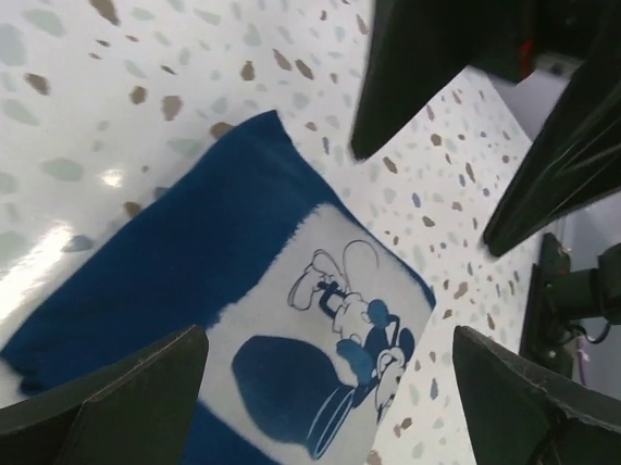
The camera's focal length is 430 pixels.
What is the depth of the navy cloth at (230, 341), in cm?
25.9
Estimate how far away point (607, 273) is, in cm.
49.9
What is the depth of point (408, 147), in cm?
44.7
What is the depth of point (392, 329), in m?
0.333
